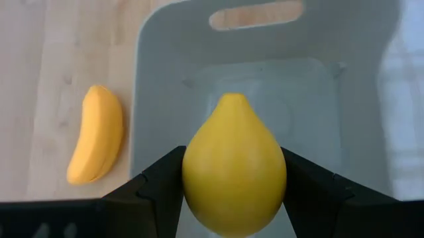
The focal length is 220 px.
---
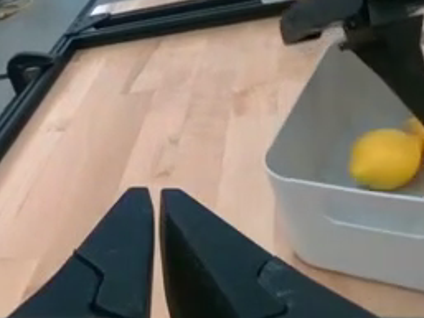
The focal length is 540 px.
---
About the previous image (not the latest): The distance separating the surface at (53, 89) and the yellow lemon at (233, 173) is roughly 9.8 in.
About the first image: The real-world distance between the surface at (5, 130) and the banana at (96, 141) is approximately 6.0 in.
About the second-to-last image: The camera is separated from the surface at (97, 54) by 9.0 in.
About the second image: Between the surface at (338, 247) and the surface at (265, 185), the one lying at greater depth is the surface at (265, 185).
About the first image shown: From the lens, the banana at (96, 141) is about 7.0 in away.
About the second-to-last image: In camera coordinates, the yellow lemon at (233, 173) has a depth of 3.0 in.
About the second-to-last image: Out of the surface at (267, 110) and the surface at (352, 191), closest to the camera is the surface at (352, 191).
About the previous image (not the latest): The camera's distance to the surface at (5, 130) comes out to 9.5 in.
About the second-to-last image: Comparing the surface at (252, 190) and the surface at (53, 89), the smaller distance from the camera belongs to the surface at (252, 190).
